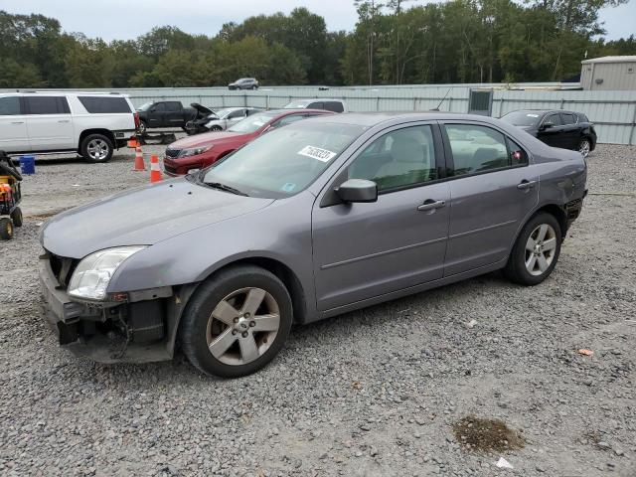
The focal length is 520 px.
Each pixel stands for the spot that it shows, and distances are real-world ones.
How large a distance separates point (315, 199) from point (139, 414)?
67.0 inches

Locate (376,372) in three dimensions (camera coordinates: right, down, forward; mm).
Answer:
(387, 891, 3461)

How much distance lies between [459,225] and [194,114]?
2182 cm

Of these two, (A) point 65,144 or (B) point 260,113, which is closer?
(B) point 260,113

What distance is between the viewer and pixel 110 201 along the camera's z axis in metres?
3.94

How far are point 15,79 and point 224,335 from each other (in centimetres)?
7919

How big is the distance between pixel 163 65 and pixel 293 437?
265ft

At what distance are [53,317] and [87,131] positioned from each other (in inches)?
473

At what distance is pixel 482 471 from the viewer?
2557 mm

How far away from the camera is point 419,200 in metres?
3.93

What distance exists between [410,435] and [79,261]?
2.14m

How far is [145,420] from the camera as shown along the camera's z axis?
9.55 ft

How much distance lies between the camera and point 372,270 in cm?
378

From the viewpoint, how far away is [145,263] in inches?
115

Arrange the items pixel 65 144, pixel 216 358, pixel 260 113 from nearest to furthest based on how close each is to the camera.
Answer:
pixel 216 358
pixel 260 113
pixel 65 144

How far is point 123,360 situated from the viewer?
3002 mm

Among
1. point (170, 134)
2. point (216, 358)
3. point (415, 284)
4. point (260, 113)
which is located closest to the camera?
point (216, 358)

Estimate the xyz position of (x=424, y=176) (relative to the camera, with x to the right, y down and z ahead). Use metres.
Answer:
(0.83, -0.49, 4.06)

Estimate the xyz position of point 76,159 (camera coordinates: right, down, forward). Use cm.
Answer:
(-694, -227, 1490)

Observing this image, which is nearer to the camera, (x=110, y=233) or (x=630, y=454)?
(x=630, y=454)

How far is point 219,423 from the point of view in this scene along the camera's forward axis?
2895mm

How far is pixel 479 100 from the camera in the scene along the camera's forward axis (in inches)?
885

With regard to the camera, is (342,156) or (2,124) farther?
(2,124)
